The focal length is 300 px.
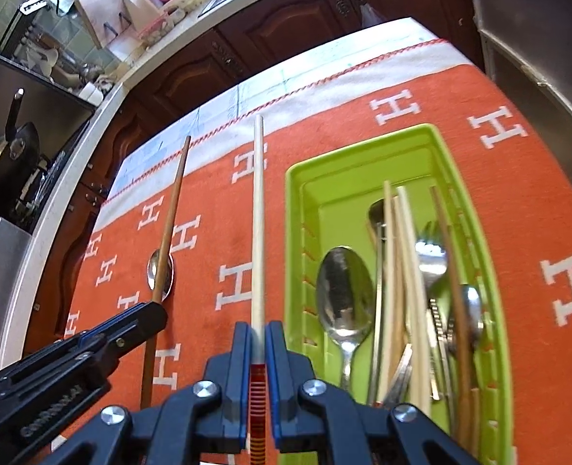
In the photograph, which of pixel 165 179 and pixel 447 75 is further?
pixel 165 179

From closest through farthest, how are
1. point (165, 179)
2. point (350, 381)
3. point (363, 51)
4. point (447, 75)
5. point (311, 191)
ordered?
1. point (350, 381)
2. point (311, 191)
3. point (447, 75)
4. point (363, 51)
5. point (165, 179)

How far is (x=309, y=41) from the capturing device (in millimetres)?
718

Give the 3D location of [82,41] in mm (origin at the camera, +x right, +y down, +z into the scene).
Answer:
(-700, -714, 714)

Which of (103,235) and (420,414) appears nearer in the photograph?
(420,414)

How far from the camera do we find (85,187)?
0.577 meters

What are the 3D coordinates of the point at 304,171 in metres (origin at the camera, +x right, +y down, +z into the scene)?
(0.014, -0.046, 0.224)

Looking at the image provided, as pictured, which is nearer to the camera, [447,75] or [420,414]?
[420,414]

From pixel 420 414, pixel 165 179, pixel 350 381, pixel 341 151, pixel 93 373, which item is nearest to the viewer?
pixel 420 414

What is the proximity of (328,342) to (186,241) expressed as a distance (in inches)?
8.02

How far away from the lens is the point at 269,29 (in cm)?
68.3

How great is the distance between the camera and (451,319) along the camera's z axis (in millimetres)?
153

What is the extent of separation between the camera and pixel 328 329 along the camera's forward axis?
18.0cm

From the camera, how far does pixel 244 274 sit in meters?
0.256

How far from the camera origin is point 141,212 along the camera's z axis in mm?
413

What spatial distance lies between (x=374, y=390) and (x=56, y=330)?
0.574 meters

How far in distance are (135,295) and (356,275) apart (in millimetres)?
272

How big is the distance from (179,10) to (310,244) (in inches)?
50.37

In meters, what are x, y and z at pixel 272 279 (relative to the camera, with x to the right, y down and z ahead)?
(-0.010, 0.038, 0.239)

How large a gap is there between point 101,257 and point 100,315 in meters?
0.120

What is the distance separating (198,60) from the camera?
0.739m

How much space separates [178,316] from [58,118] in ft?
3.029

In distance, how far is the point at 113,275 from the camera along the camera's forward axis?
370 mm
